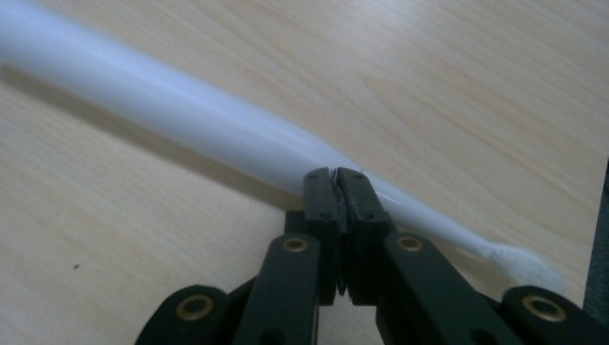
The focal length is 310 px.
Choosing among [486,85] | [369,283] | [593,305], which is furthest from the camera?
[486,85]

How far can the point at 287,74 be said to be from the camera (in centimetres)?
15.0

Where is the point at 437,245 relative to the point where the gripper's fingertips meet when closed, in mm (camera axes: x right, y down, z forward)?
(41, 21, 5)

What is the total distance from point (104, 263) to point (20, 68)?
87mm

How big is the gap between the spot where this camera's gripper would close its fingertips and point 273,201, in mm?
23

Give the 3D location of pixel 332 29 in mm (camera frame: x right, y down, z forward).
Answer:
(15, -75, 164)

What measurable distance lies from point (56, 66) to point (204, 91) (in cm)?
5.7

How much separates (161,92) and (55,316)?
0.09m

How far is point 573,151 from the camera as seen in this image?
0.537 feet

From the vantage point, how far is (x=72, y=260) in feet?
0.35

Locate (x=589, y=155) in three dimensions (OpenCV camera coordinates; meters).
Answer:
(0.152, -0.009, 0.165)

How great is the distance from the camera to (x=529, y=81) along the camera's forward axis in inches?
6.94

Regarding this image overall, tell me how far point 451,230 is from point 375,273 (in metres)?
0.05

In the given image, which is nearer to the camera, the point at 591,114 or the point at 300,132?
the point at 300,132

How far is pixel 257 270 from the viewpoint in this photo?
117 millimetres

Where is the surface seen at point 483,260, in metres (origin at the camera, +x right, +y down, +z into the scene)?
(0.068, 0.033, 0.117)

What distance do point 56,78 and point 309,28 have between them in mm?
115

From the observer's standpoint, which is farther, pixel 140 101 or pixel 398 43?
pixel 398 43

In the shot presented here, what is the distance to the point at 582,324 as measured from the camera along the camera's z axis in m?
0.05

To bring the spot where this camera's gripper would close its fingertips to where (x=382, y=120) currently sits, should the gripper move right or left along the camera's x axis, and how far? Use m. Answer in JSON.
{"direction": "right", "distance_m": 0.029}

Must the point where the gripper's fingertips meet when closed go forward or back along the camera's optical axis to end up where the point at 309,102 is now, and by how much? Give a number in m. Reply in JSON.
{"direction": "forward", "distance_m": 0.034}

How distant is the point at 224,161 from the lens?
4.93 inches

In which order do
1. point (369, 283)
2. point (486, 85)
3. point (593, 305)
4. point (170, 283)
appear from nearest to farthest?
point (369, 283) < point (170, 283) < point (593, 305) < point (486, 85)

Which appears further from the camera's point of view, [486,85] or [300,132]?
[486,85]

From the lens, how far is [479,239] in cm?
11.4

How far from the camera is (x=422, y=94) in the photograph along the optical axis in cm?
16.0

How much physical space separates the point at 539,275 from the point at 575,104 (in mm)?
120
